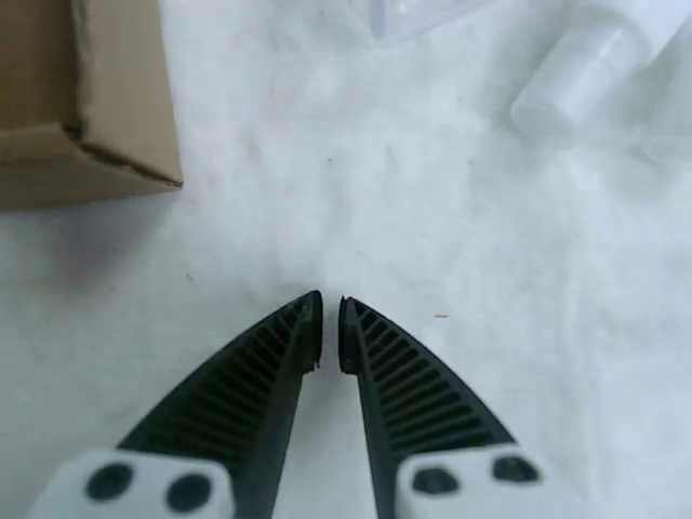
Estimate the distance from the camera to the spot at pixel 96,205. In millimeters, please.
It's 167 millimetres away.

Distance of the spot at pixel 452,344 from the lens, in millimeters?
Looks like 175 millimetres.

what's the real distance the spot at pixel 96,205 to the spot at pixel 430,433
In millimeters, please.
Just about 138 millimetres.

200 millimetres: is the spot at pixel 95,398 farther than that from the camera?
no

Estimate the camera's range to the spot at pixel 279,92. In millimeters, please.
I'd say 173 millimetres.

